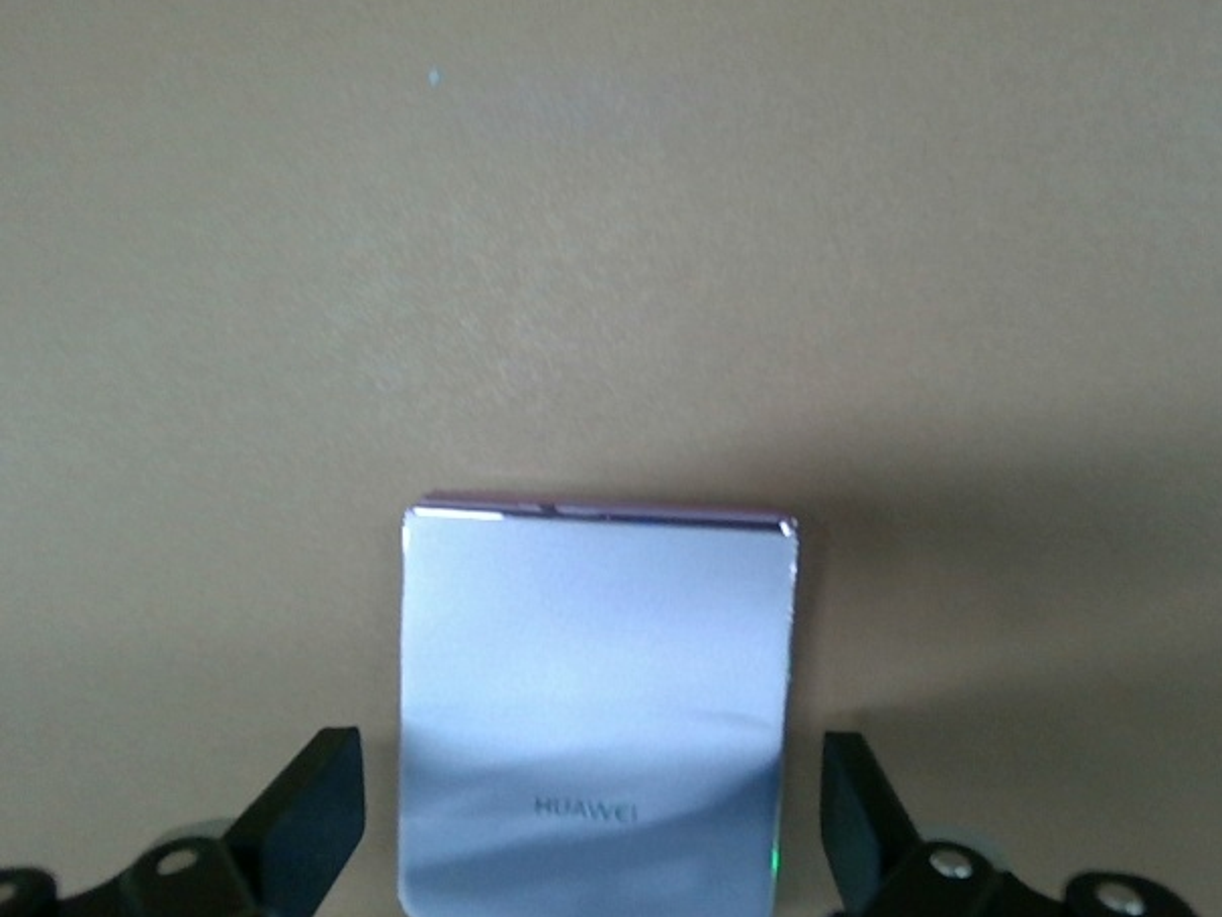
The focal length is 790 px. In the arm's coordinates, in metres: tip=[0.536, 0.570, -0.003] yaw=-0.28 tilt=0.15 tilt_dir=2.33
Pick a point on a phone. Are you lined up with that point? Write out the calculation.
Phone: pixel (595, 650)
Where the gripper would land: (600, 751)
Error right in the image ≈ 0.003 m
Error up in the image ≈ 0.026 m
Image right, in the arm's axes = (cos(yaw), sin(yaw)) = (cos(-0.28), sin(-0.28)) = (0.961, -0.276)
Image up, in the arm's axes = (-sin(yaw), cos(yaw)) = (0.276, 0.961)
Move = error right × image right + error up × image up = 0.003 × (0.961, -0.276) + 0.026 × (0.276, 0.961) = (0.010, 0.024) m
Target = tip + move = (0.536, 0.570) + (0.010, 0.024) = (0.546, 0.594) m
Distance to move = √(0.010² + 0.024²) = 0.026 m
Lined up (within 0.02 m)? 0.026 ≥ 0.02, so no
